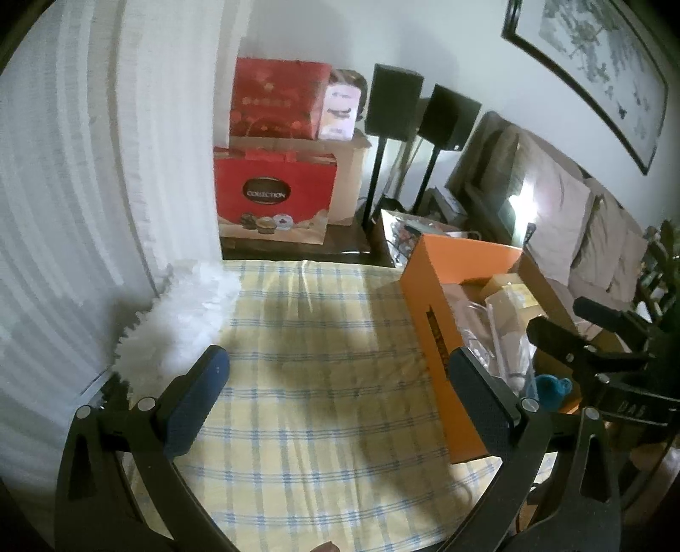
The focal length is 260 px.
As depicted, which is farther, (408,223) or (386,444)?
(408,223)

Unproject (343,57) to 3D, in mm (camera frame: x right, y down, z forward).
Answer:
(23, -808, 731)

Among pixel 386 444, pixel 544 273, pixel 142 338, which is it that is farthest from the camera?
pixel 544 273

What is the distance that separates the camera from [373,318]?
359 millimetres

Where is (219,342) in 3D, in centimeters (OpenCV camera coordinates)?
(-14.3, 8.3, 28.9)

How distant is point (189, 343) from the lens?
0.239 m

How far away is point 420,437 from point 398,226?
62.9 centimetres

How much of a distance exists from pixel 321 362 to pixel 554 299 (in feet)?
1.311

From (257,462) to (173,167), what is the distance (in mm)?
432

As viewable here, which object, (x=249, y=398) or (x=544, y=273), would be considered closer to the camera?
(x=249, y=398)

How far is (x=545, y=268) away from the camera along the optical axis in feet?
2.809

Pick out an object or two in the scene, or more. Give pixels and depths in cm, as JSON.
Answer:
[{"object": "table stand red gift boxes", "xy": [274, 200], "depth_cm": 61.9}, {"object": "white fluffy duster", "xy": [179, 323], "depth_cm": 23.5}, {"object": "orange box", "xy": [442, 323], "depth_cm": 28.6}, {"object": "cloth", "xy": [323, 382], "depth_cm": 28.0}, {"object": "tan carton", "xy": [510, 297], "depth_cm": 34.8}]

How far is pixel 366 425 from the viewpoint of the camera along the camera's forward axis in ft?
0.819

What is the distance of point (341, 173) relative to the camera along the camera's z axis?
2.238ft

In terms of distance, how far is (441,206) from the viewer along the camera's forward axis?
3.391 feet

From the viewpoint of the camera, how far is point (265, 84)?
480 millimetres

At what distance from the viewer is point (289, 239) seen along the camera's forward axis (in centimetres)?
71.3

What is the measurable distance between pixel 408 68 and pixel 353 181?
58.7 cm
